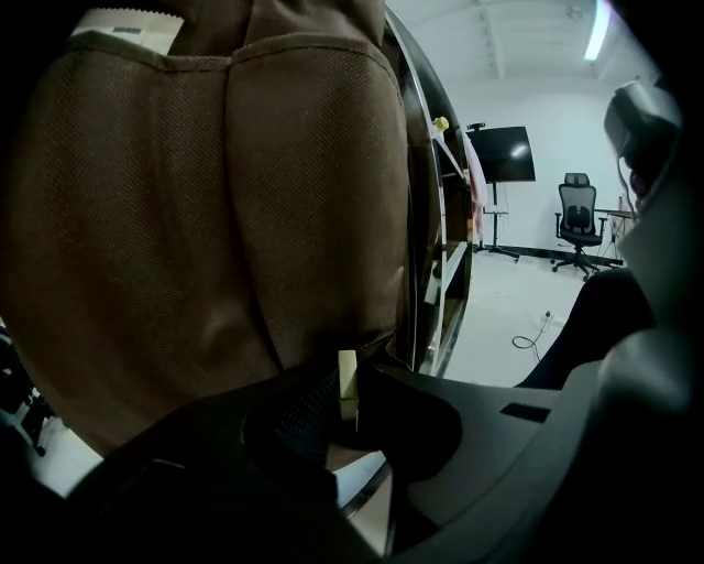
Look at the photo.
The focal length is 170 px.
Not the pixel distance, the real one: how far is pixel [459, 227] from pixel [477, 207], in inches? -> 10.4
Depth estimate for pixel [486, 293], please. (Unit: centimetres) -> 119.0
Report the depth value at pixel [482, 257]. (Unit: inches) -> 81.2
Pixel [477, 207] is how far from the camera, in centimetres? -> 78.5
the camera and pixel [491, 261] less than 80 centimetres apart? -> No.
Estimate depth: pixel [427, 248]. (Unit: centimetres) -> 15.6
